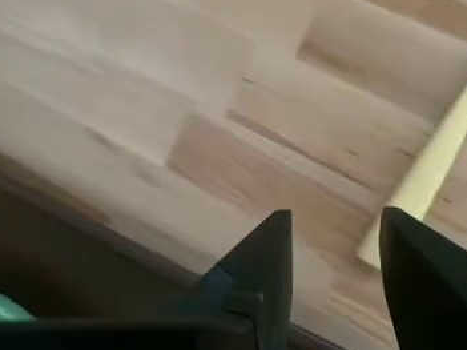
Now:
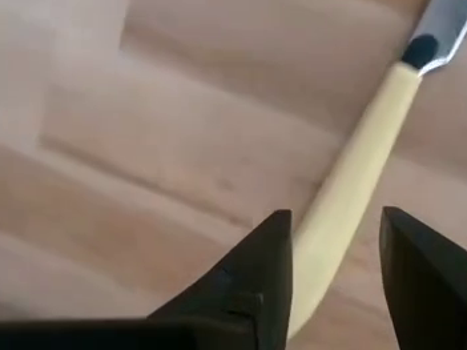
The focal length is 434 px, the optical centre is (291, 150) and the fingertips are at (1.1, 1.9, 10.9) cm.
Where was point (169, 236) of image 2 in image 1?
[304, 187]
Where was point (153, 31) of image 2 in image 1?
[318, 48]
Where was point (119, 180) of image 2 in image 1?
[276, 144]
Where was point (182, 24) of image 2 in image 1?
[338, 45]
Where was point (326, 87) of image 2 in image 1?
[426, 89]
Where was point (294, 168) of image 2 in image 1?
[400, 143]
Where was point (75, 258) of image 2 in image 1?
[231, 201]
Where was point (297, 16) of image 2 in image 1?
[411, 44]
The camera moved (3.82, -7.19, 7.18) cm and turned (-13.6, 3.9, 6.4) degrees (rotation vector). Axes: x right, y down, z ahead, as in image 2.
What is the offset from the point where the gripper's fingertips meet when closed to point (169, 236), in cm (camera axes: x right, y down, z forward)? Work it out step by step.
Same point in image 1: (304, 187)
Lens distortion: small
Without the rotation = (304, 187) rotated by (13.6, -3.9, -6.4) degrees = (273, 84)
Shift in y = 84 - 236 = -152 px
Pixels from centre = 84 - 150 = -66 px
Depth = (focal length * move down - pixels from centre * move ahead) / shift = (434 * (-7.19) - (-66) * 7.18) / (-152) = (-3120.46 - (-473.88)) / (-152) = -2646.58 / (-152) = 17.4 cm
Right of the camera = (x - centre x) * depth / focal length = (169 - 291) * 17.4 / 434 = -4.9 cm
Down from the camera = (y - centre y) * depth / focal length = (236 - 150) * 17.4 / 434 = 3.4 cm
Offset = (right, down, depth) - fingertips = (-4.9, 3.4, 17.4) - (1.1, 1.9, 10.9) = (-6.0, 1.5, 6.5) cm
Would closing now pinch that exact spot? no
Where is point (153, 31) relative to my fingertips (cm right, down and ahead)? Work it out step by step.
Same point in image 1: (318, 48)
Lens distortion: small
Without the rotation = (318, 48) rotated by (13.6, -3.9, -6.4) degrees = (271, -70)
Shift in x = 271 - 153 = 118 px
Pixels from centre = 271 - 291 = -20 px
Depth = (focal length * move right - pixels from centre * move ahead) / shift = (434 * 3.82 - (-20) * 7.18) / 118 = (1657.88 - (-143.6)) / 118 = 1801.48 / 118 = 15.3 cm
Right of the camera = (x - centre x) * depth / focal length = (153 - 291) * 15.3 / 434 = -4.9 cm
Down from the camera = (y - centre y) * depth / focal length = (31 - 150) * 15.3 / 434 = -4.2 cm
Offset = (right, down, depth) - fingertips = (-4.9, -4.2, 15.3) - (1.1, 1.9, 10.9) = (-6.0, -6.1, 4.4) cm
Would closing now pinch that exact spot? no
